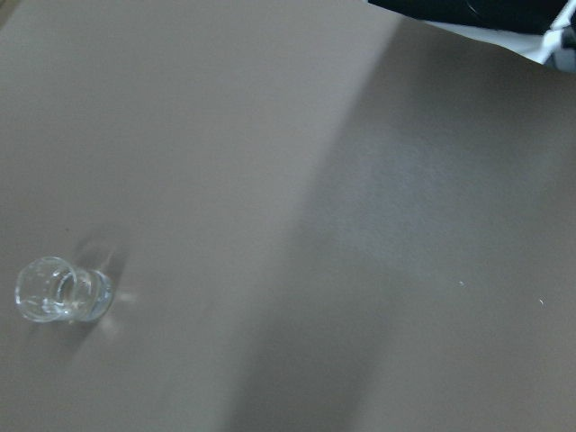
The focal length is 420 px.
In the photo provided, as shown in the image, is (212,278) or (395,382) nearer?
(395,382)

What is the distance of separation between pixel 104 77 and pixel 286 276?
0.284m

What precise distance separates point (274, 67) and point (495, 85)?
21.5 cm

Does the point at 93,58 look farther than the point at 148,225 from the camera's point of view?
Yes

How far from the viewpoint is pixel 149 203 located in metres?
0.393

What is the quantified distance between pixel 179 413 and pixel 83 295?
131 mm

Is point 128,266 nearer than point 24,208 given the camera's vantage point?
Yes

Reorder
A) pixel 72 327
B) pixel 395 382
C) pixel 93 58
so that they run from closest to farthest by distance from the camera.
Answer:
pixel 395 382
pixel 72 327
pixel 93 58

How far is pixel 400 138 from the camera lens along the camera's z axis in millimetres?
392

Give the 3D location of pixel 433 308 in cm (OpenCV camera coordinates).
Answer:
(12.0, 7.8, 34.8)

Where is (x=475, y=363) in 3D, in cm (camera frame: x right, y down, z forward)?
(15.0, 11.9, 33.4)

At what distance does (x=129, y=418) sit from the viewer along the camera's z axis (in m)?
0.343

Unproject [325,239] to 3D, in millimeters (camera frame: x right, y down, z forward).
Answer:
(32, 22, 371)

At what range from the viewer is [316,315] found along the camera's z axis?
35.3 centimetres

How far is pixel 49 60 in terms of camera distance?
1.467 feet

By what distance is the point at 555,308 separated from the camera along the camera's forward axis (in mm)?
341

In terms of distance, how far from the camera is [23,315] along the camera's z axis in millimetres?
370

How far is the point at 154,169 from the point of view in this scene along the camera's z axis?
1.322 feet

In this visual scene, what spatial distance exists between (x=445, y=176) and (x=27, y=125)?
0.418m

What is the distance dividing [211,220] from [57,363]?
18.1 cm

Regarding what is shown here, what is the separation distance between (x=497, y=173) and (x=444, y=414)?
21.1cm

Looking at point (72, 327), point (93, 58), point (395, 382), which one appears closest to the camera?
point (395, 382)

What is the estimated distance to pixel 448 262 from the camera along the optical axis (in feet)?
1.172
